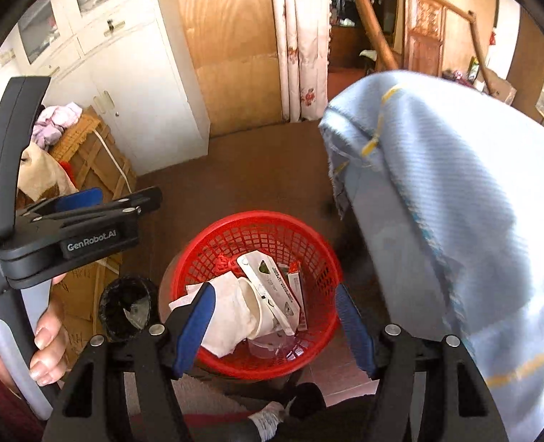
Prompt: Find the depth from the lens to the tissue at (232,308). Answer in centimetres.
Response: 25.0

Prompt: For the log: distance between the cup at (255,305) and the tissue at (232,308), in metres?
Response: 0.030

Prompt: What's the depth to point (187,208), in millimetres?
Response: 1035

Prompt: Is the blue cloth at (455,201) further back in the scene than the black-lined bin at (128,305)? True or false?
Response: False.

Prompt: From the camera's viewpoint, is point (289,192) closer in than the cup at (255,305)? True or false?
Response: False.

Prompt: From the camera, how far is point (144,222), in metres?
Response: 1.008

